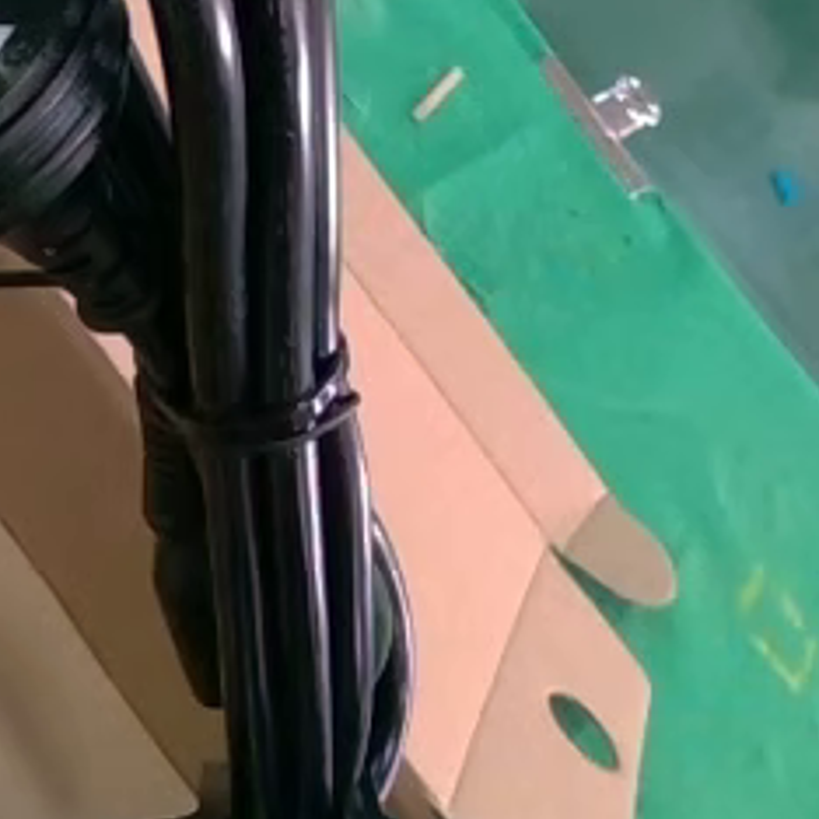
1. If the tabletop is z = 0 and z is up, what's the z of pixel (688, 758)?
Its height is 0.0 cm.
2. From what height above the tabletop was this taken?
The camera is at 25.4 cm.
